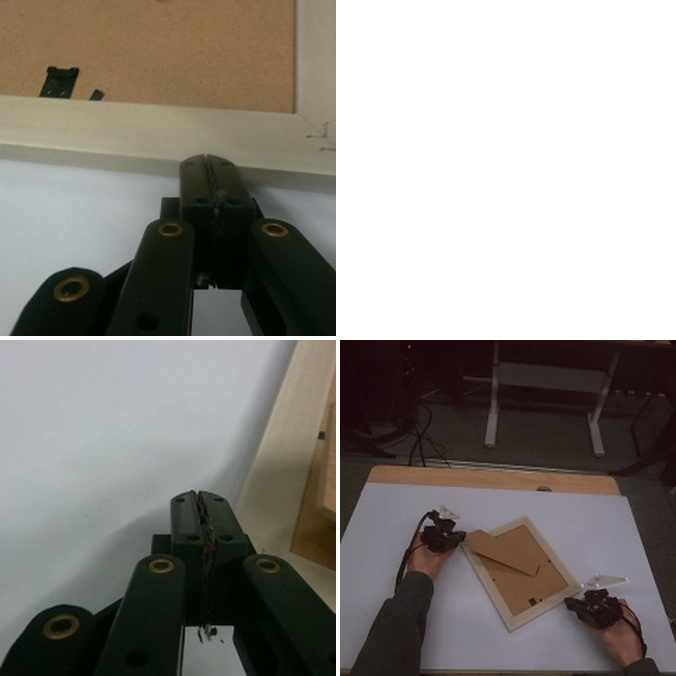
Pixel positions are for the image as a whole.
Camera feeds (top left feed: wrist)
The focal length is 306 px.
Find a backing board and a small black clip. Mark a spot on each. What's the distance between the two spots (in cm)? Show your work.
Backing board: at (146, 42), depth ≈ 14.6 cm
Small black clip: at (59, 83), depth ≈ 13.6 cm
Gap in the image plane ≈ 4.4 cm
Depth gap = 14.6 - 13.6 = 1.0 cm
Distance = √(gap in the image plane² + depth gap²) = √(4.4² + 1.0²) = 4.5 cm
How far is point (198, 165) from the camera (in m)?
0.09
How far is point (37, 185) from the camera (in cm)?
13.4
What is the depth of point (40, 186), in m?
0.13
